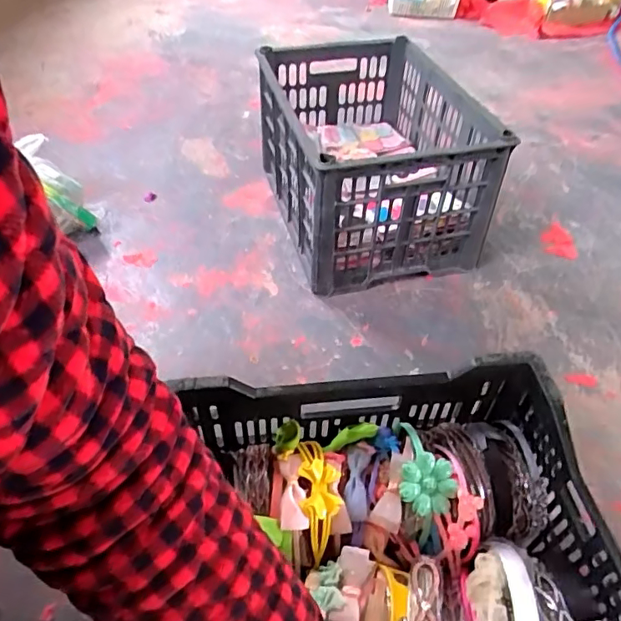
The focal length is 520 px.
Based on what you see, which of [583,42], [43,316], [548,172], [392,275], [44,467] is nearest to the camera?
[43,316]

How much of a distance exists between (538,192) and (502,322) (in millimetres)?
430

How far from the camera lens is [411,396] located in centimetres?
56.1

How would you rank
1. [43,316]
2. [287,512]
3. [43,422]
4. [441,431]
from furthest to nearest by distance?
1. [441,431]
2. [287,512]
3. [43,422]
4. [43,316]

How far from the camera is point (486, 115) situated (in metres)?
0.920

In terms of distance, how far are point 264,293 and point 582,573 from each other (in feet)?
2.103

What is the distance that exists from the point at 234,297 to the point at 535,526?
61.0cm

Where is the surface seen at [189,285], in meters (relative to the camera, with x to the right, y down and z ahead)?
(-0.231, -0.048, 0.978)

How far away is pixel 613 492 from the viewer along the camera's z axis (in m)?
0.695

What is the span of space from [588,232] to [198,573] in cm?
104.9

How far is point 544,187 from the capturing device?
1173 millimetres

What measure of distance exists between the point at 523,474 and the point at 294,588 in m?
0.305

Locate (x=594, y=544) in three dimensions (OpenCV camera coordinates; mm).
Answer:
(249, 205, 450)

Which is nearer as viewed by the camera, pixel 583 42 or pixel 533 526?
pixel 533 526

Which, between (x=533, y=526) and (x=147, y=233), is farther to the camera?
(x=147, y=233)

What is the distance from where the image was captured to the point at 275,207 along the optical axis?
3.758 feet

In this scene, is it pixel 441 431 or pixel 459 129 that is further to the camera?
pixel 459 129

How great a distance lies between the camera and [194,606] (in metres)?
0.297

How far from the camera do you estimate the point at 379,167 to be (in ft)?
2.534

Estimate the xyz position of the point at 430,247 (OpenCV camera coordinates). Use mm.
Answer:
(221, -116, 949)

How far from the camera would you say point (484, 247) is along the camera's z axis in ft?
3.319

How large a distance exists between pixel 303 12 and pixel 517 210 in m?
1.526

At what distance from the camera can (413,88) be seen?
3.483 ft
